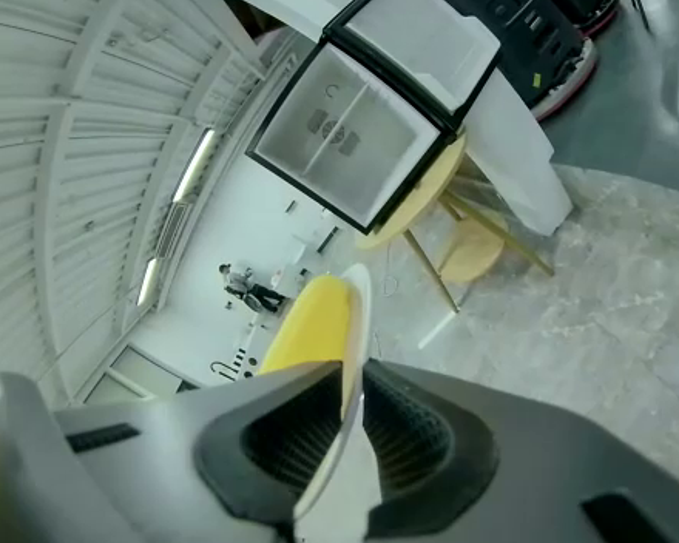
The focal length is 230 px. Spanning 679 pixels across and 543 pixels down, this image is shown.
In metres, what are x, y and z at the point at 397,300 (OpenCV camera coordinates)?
(0.423, 0.214, 1.676)

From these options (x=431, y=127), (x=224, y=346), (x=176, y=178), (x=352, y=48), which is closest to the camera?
(x=352, y=48)

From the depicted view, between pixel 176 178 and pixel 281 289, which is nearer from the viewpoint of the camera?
pixel 176 178

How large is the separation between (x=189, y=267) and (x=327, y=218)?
2843mm

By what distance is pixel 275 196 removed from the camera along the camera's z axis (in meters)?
3.67

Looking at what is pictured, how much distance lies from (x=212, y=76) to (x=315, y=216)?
2474 millimetres

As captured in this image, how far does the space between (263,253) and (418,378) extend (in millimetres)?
4150

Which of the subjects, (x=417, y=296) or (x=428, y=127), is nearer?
(x=428, y=127)

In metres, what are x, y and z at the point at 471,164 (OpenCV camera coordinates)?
(0.645, -0.524, 0.969)

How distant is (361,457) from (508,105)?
177.9 centimetres

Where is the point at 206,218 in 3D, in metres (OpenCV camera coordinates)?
(-2.386, -0.912, 3.818)

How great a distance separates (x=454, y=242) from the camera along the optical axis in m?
1.03

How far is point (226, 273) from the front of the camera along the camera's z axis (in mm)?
4112

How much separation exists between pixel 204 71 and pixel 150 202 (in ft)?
6.01

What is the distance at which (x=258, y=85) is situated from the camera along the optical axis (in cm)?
303.3

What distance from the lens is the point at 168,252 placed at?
3.93 meters

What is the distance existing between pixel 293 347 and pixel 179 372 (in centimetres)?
525.3

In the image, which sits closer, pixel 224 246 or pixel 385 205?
pixel 385 205

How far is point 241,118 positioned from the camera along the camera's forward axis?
3.25 m

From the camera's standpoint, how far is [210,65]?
1.99 meters

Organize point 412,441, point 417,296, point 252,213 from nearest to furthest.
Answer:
point 412,441 → point 417,296 → point 252,213

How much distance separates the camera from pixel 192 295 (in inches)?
168.08

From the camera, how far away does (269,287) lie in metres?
4.17
